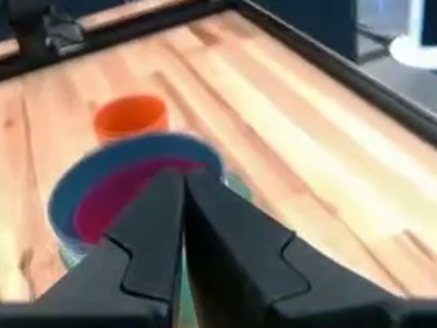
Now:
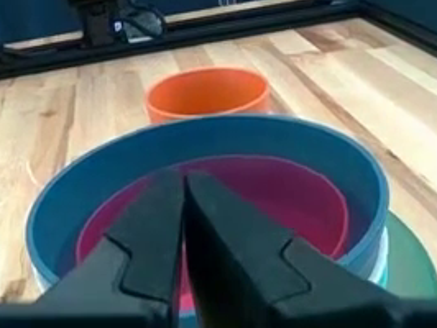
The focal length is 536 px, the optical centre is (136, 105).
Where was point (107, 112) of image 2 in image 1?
[57, 118]
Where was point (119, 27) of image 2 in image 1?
[49, 41]
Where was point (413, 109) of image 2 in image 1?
[267, 93]
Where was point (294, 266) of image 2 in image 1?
on the gripper
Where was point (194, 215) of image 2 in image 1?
on the gripper
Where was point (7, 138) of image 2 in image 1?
out of view
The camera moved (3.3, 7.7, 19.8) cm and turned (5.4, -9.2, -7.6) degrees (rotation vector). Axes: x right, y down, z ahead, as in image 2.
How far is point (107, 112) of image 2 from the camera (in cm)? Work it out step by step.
In image 1: (57, 118)
Lens distortion: small
With the camera's turn undone = (57, 118) rotated by (-5.4, 9.2, 7.6) degrees = (139, 163)
Parallax in y = 163 - 112 = 51 px
Pixels from centre = 163 - 105 = 58 px
Depth = (focal length · move down - pixels from centre · move ahead) / parallax = (536 · 7.7 - 58 · 19.8) / 51 = (4127.2 - 1148.4) / 51 = 2978.8 / 51 = 58.4 cm
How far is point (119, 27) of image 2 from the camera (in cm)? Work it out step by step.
In image 1: (49, 41)
Lens distortion: small
With the camera's turn undone = (49, 41) rotated by (-5.4, 9.2, 7.6) degrees = (142, 87)
Parallax in y = 87 - 27 = 60 px
Pixels from centre = 87 - 105 = -18 px
Depth = (focal length · move down - pixels from centre · move ahead) / parallax = (536 · 7.7 - (-18) · 19.8) / 60 = (4127.2 - (-356.4)) / 60 = 4483.6 / 60 = 74.7 cm
